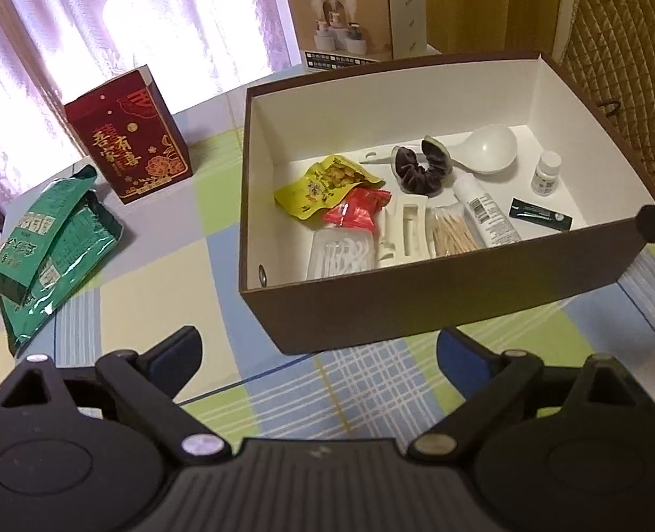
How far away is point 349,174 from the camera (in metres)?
0.431

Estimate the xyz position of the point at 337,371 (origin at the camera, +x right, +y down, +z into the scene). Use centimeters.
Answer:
(0.9, 9.2, 33.8)

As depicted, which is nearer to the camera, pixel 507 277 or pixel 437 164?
pixel 507 277

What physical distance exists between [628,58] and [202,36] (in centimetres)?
134.7

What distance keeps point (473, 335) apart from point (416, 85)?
269 mm

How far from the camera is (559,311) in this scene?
32.8 centimetres

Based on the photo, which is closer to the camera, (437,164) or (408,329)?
(408,329)

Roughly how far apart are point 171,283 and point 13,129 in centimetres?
128.4

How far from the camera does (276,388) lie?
0.336 metres

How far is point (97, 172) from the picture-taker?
1.752 ft

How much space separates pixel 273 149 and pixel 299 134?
38 mm

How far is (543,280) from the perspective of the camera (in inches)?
11.41

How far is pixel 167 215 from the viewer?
463 millimetres

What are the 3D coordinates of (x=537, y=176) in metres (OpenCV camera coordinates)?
(0.230, -0.094, 0.382)

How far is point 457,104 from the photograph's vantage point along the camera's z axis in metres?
0.424

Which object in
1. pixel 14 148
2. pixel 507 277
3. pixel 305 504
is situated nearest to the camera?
pixel 305 504

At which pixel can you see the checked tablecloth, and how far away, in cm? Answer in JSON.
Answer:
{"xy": [158, 279], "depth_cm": 41.4}

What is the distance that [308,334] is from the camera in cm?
31.1
